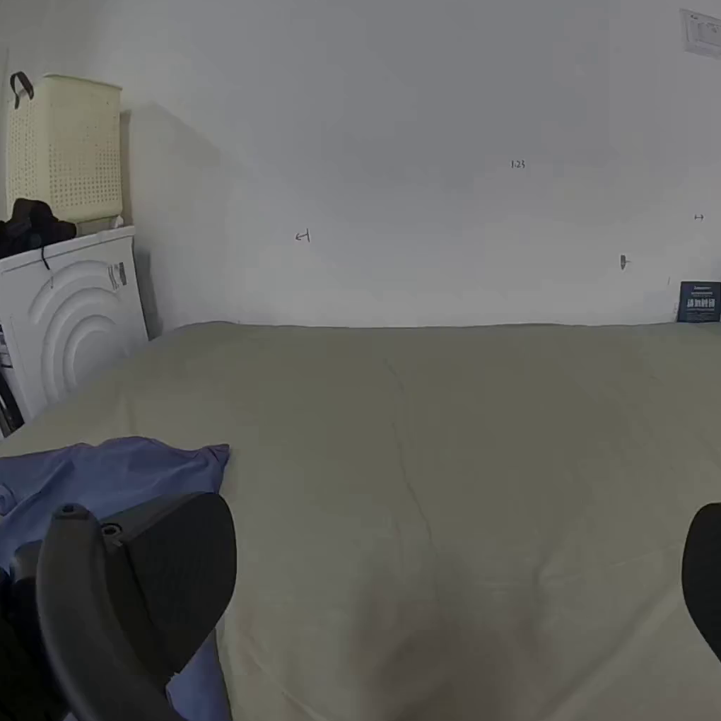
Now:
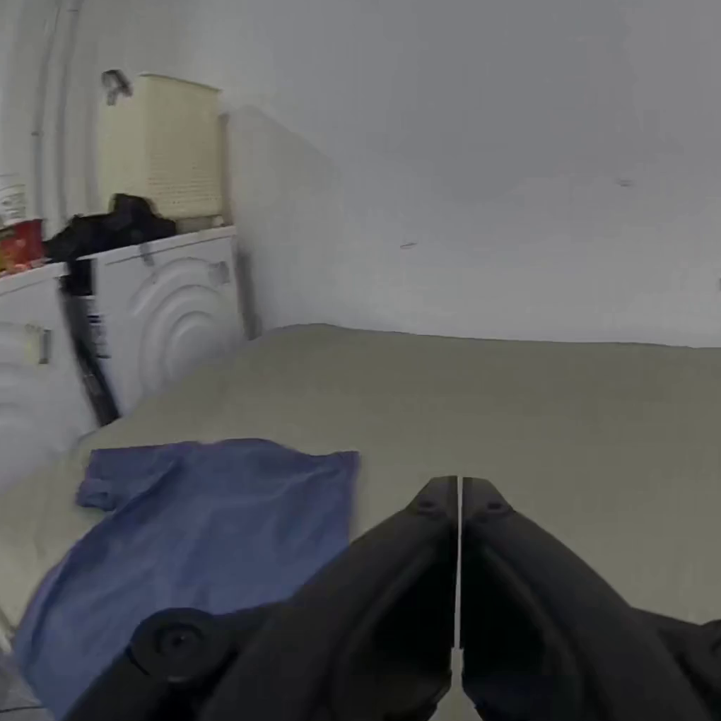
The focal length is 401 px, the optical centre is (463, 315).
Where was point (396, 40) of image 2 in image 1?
[291, 30]
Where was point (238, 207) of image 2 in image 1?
[138, 206]
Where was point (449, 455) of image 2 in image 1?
[320, 445]
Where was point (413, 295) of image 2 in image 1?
[308, 287]
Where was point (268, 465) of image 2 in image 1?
[145, 461]
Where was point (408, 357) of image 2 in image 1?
[298, 350]
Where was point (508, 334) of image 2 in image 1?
[405, 323]
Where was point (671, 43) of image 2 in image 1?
[569, 24]
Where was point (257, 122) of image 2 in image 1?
[157, 119]
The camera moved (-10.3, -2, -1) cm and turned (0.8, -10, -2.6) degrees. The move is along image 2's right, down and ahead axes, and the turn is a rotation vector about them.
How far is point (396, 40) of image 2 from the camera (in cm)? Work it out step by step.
In image 1: (291, 30)
Lens distortion: too large to triangulate
Estimated depth ≈ 104.4 cm
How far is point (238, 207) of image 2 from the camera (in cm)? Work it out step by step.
In image 1: (138, 206)
Lens distortion: too large to triangulate
Estimated depth ≈ 128.1 cm
